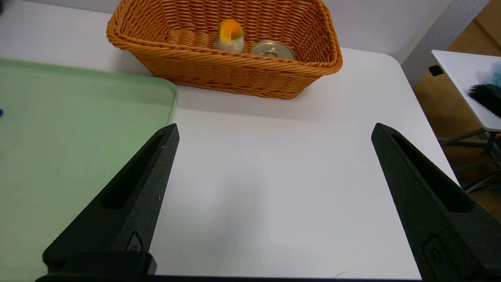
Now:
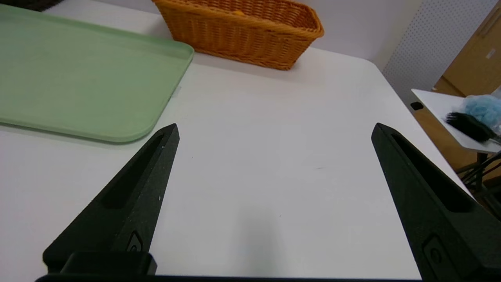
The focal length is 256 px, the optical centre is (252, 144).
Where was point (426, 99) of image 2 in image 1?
[446, 63]
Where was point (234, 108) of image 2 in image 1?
[233, 188]
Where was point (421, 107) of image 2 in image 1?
[440, 72]
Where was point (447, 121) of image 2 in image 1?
[469, 94]
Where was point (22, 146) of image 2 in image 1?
out of view
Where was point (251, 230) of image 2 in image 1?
out of view
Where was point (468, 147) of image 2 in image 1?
[490, 128]
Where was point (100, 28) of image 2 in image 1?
[58, 67]
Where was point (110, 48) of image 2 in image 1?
[75, 102]
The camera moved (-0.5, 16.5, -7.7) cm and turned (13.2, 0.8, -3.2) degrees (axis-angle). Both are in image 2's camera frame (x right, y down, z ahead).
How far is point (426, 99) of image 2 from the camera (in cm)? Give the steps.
Match in image 1: (446, 63)
Lens distortion: small
Without the rotation = (446, 63) rotated by (-13.2, -0.8, 3.2) degrees = (435, 135)
Disparity in y = 135 - 99 = 36 px
Pixels from centre = 135 - 144 = -9 px
Depth = (focal length * move down - pixels from centre * move ahead) / disparity = (256 * 16.5 - (-9) * (-7.7)) / 36 = (4224 - 69.3) / 36 = 4154.7 / 36 = 115.4 cm
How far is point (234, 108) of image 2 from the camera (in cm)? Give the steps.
Match in image 1: (233, 188)
Lens distortion: small
Without the rotation = (233, 188) rotated by (-13.2, -0.8, 3.2) degrees = (224, 251)
Disparity in y = 251 - 108 = 143 px
Pixels from centre = 251 - 144 = 107 px
Depth = (focal length * move down - pixels from centre * move ahead) / disparity = (256 * 16.5 - 107 * (-7.7)) / 143 = (4224 - (-823.9)) / 143 = 5047.9 / 143 = 35.3 cm
